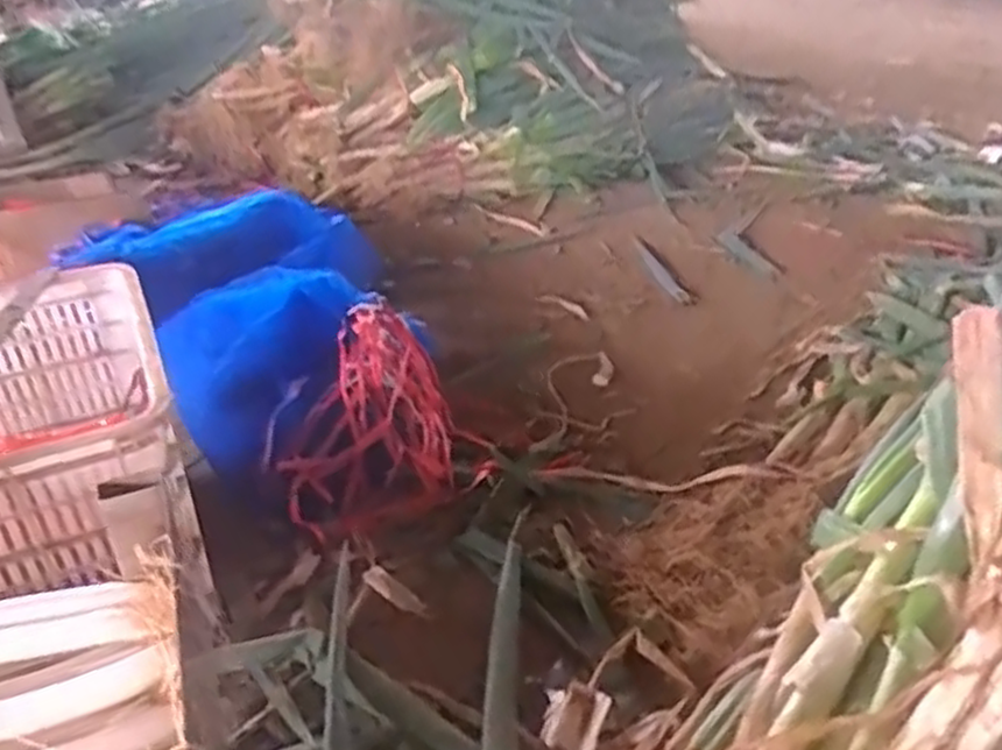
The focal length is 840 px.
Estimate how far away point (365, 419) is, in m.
1.050
